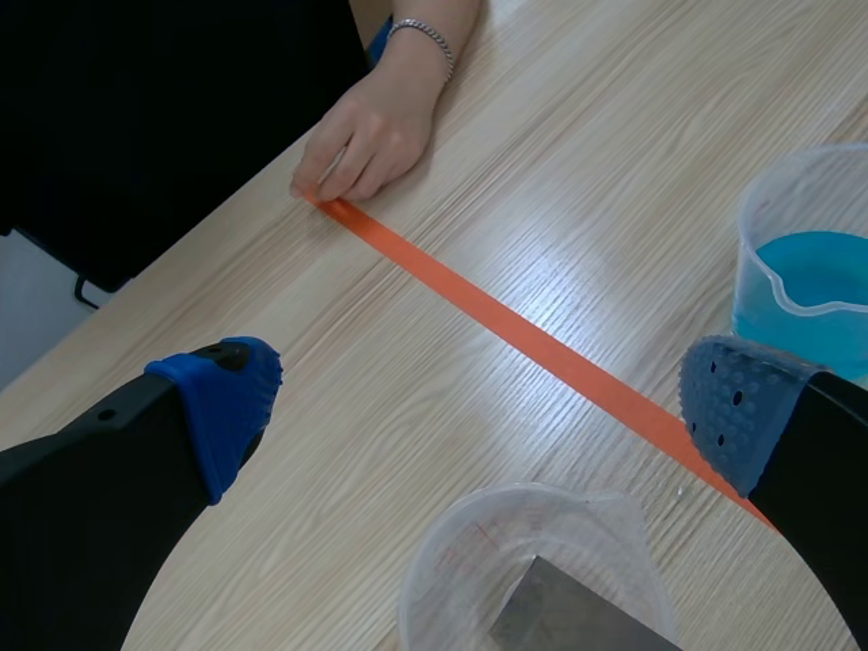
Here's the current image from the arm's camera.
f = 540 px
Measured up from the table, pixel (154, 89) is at 9.9 centimeters.
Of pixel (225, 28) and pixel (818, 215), pixel (225, 28) is higher.
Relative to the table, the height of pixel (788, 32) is 0.0 centimeters.
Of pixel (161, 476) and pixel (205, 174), pixel (205, 174) is lower.
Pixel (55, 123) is 12.2 centimeters above the table.
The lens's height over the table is 29.1 centimeters.
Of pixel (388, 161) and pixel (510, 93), pixel (510, 93) is lower.
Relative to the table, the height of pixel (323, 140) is 6.6 centimeters.
